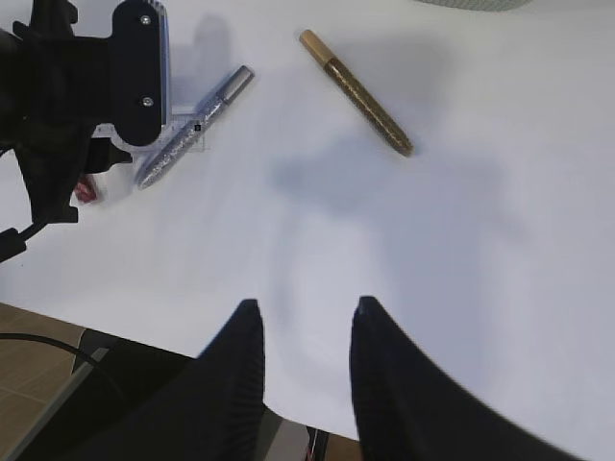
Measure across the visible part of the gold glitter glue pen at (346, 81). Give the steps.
Physical span ≈ 13.0 cm
Endpoints: (303, 32), (410, 154)
Apparent span = √((410 − 303)² + (154 − 32)²) = 162 px
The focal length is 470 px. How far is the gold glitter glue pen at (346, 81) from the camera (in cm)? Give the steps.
Depth = focal length × physical span / apparent span = 470 × 13.0 / 162 = 37.7 cm
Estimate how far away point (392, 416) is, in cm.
7.5
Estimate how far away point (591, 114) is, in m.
0.36
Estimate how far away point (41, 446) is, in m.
0.60
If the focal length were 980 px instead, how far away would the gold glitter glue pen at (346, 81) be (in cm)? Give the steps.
Depth = focal length × physical span / apparent span = 980 × 13.0 / 162 = 78.6 cm
